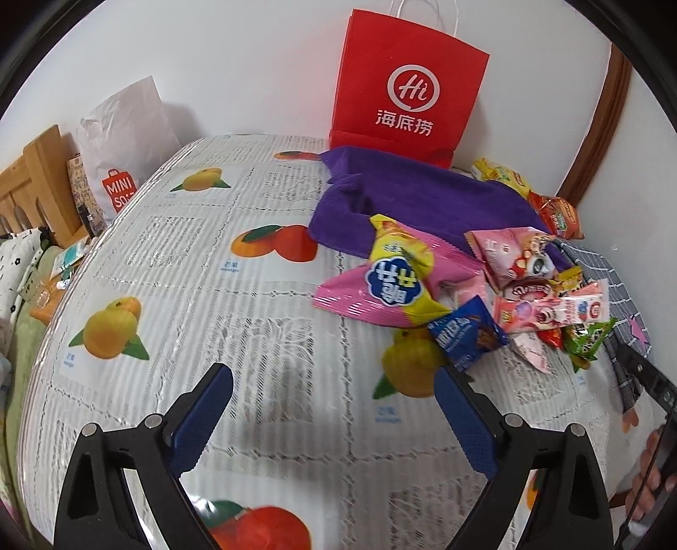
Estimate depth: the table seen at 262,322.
182 mm
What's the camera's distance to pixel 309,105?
412 mm
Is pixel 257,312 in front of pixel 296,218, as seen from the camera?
yes
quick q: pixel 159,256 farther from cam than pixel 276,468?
yes
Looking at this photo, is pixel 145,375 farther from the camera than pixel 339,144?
no
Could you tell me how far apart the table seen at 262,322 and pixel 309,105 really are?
452 mm
